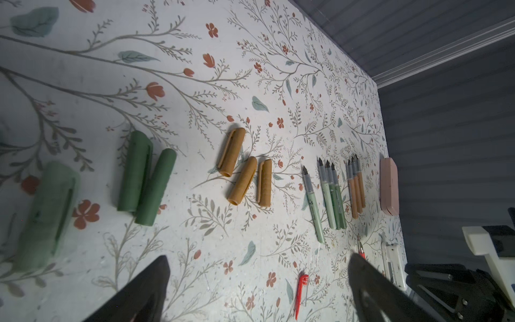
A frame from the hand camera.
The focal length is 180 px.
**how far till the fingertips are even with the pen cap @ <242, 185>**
0.104 m

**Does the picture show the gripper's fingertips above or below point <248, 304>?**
above

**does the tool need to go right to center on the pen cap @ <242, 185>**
no

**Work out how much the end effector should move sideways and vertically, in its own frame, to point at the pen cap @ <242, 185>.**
left by 0.016 m; down by 0.024 m

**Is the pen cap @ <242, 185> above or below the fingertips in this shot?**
above

